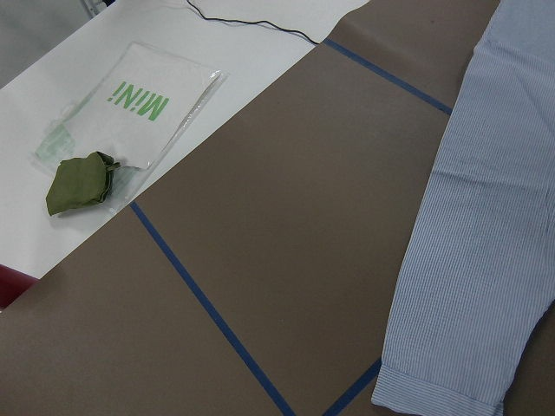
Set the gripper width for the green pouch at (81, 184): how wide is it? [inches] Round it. 5 inches
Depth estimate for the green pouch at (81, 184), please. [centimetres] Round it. 73 centimetres
